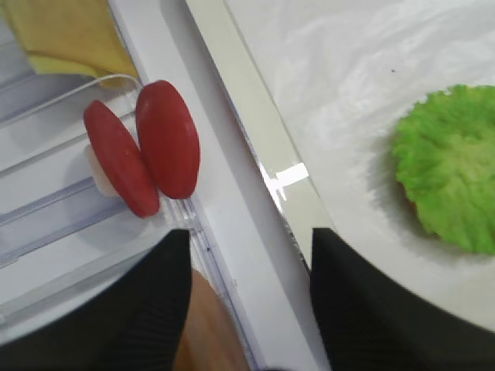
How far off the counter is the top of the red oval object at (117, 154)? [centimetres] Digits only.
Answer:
8.1
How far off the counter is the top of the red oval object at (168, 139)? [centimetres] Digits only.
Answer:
7.0
